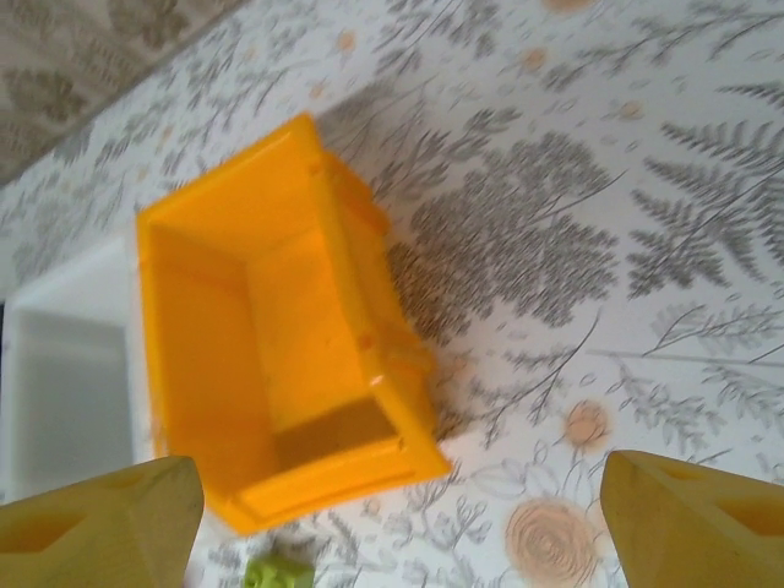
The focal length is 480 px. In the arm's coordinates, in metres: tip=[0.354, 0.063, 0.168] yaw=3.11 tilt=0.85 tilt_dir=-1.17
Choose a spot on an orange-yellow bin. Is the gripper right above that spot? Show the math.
Orange-yellow bin: pixel (289, 366)
Spot straight below the gripper: (539, 457)
Error right in the picture ~ -0.142 m
Error up in the picture ~ 0.054 m
Picture right, in the arm's axes = (cos(yaw), sin(yaw)) = (cos(3.11), sin(3.11)) = (-1.000, 0.032)
Picture up, in the arm's axes = (-sin(yaw), cos(yaw)) = (-0.032, -1.000)
Move = error right * picture right + error up * picture up = -0.142 * (-1.000, 0.032) + 0.054 * (-0.032, -1.000) = (0.140, -0.059) m
Target = tip + move = (0.354, 0.063) + (0.140, -0.059) = (0.494, 0.004) m
Distance to move = sqrt(0.140**2 + (-0.059)**2) = 0.152 m
Lined up (within 0.02 m)? 0.152 >= 0.02, so no
